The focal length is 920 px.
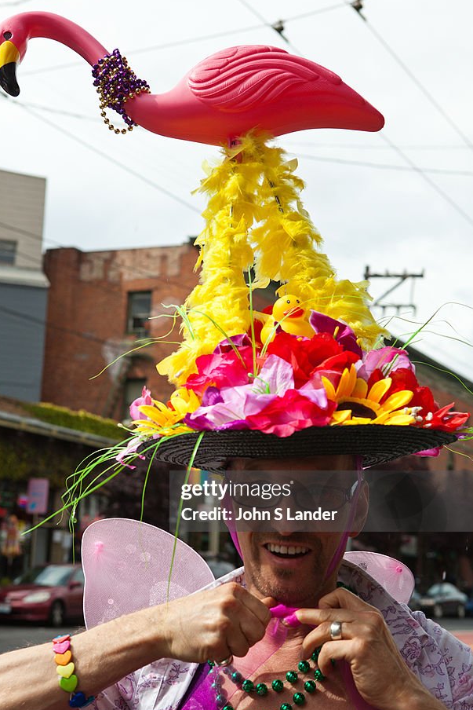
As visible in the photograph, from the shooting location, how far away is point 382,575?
2.59m

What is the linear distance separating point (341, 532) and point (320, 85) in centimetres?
107

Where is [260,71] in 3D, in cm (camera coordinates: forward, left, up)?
(220, -6, 68)

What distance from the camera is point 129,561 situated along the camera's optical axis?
229cm

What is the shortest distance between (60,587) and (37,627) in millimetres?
978

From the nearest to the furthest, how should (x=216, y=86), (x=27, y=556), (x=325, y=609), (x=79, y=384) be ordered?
(x=325, y=609) → (x=216, y=86) → (x=27, y=556) → (x=79, y=384)

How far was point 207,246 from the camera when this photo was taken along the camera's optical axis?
2403mm

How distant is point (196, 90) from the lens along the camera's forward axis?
2.21 meters

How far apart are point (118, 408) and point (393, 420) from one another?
102 ft

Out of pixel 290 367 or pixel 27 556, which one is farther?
pixel 27 556

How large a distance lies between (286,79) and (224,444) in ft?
2.93

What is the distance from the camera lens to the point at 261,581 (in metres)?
1.98

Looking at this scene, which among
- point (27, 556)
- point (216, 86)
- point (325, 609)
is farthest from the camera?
point (27, 556)

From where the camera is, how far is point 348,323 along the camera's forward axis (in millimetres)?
2251

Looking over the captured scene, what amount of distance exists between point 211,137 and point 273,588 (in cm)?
111

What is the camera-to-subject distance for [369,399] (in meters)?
1.95

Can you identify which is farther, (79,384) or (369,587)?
(79,384)

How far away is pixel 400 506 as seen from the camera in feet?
7.30

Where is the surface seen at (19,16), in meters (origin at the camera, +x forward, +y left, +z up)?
(2.25, 0.53, 0.82)

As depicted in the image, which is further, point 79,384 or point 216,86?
point 79,384

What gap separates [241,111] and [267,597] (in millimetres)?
1139

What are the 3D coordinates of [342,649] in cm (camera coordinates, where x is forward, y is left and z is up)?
(180, -21, -58)

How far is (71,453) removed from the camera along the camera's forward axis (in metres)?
26.7
